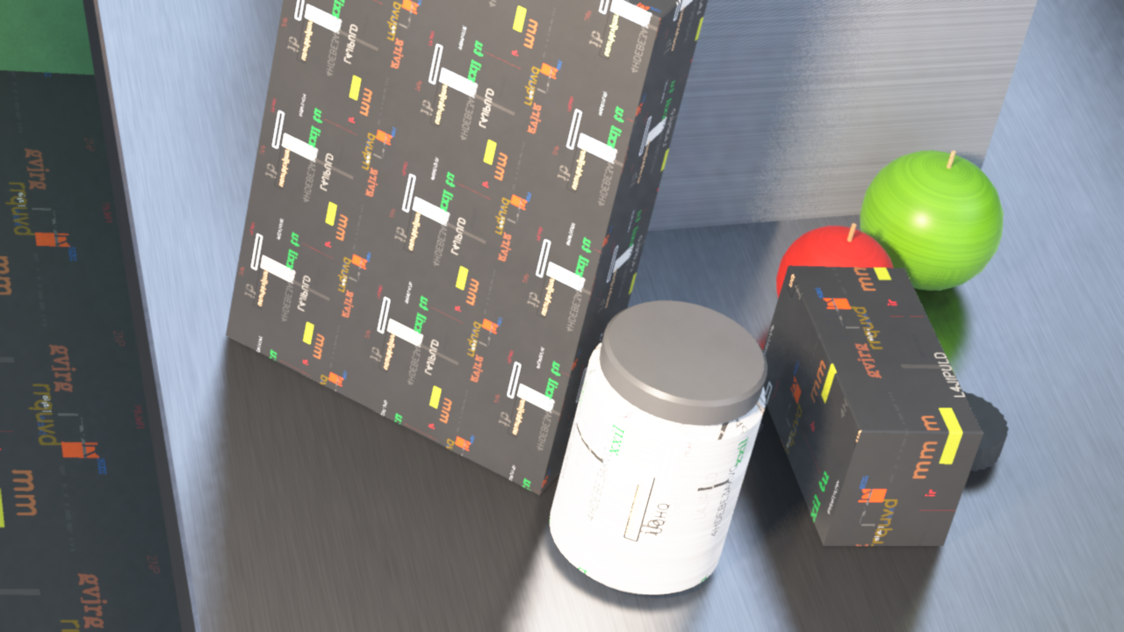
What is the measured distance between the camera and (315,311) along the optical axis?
1639 mm

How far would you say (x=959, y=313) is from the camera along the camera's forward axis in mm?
1820

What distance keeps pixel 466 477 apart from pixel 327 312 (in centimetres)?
10.7

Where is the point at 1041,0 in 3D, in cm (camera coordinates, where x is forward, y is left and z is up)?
(211.3, -30.6, 20.1)

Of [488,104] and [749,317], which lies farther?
[749,317]

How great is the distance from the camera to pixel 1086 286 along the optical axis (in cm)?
186.5

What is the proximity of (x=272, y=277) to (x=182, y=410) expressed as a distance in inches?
3.15

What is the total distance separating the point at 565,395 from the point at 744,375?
10.0 cm

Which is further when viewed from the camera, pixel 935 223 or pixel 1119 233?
pixel 1119 233

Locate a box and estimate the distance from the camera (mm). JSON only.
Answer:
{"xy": [868, 406], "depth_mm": 1610}

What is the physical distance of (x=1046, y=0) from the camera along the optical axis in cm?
211.4

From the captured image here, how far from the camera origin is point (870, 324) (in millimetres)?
1665

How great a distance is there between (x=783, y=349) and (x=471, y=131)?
0.798ft

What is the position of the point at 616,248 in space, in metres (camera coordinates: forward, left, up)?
(1.557, -0.026, 0.032)

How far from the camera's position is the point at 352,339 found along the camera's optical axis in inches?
64.43

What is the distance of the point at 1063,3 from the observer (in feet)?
6.942

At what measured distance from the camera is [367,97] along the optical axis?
1560mm

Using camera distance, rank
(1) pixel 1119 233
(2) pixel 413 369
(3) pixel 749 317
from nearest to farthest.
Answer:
(2) pixel 413 369 → (3) pixel 749 317 → (1) pixel 1119 233
